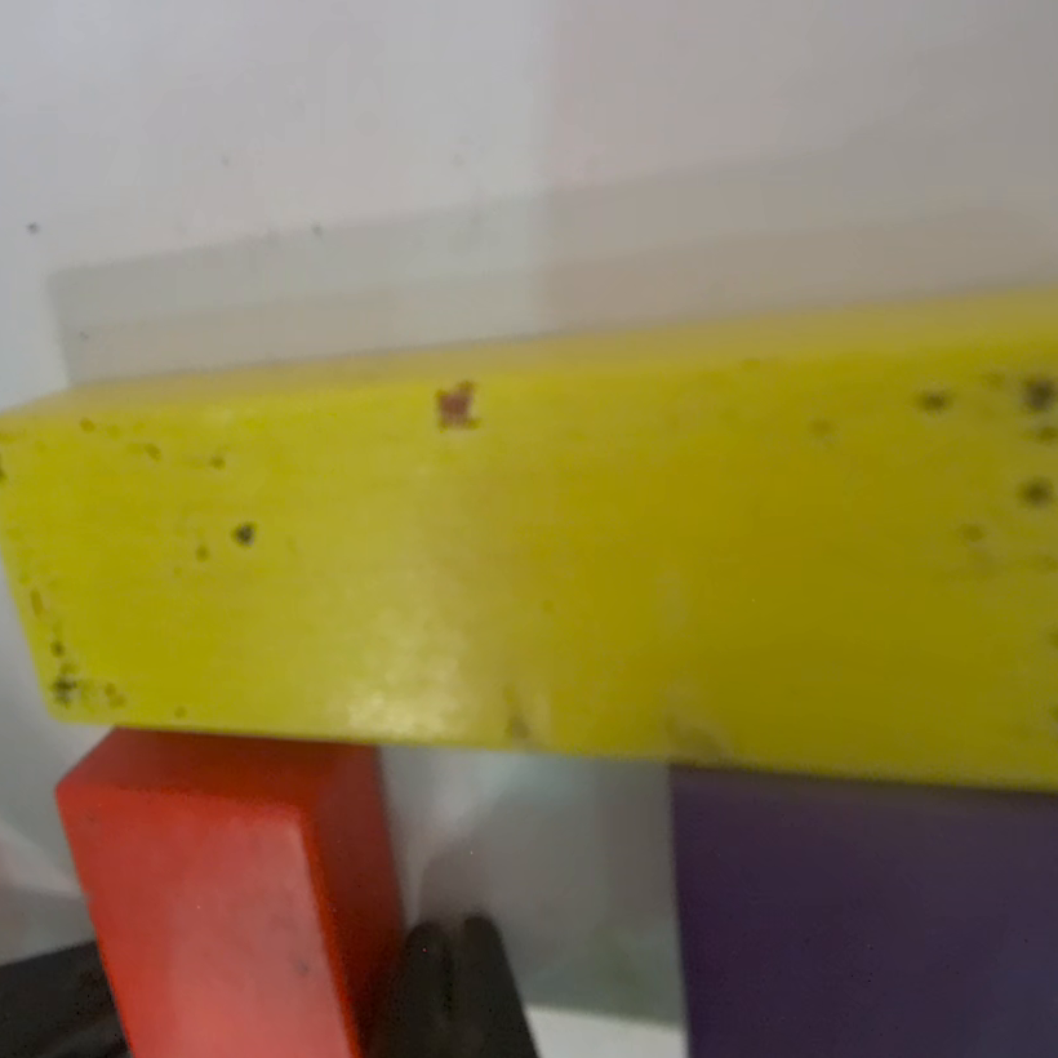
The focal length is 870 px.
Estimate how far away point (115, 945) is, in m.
0.089
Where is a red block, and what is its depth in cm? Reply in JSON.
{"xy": [234, 856], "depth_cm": 7.9}
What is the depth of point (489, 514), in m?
0.063
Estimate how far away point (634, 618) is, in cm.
6.2
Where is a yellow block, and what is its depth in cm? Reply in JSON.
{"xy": [801, 543], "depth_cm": 5.7}
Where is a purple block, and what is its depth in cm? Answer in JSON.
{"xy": [897, 925], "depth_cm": 6.3}
